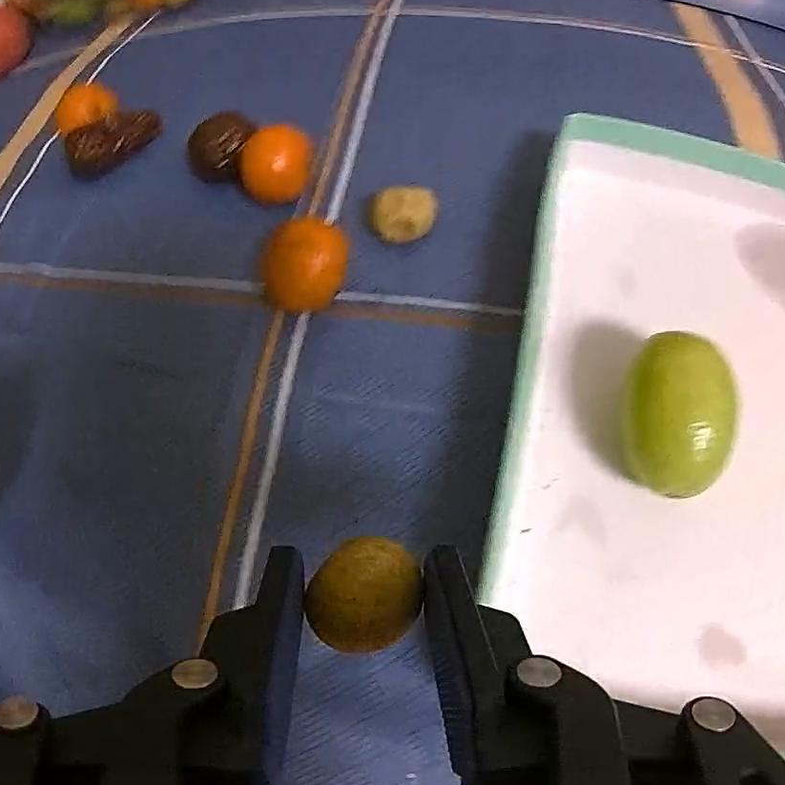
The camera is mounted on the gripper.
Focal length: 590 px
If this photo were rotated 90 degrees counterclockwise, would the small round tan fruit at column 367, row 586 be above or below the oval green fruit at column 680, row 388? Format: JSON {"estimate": "below"}
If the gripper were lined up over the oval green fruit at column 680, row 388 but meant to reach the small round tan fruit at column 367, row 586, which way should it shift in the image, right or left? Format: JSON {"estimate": "left"}
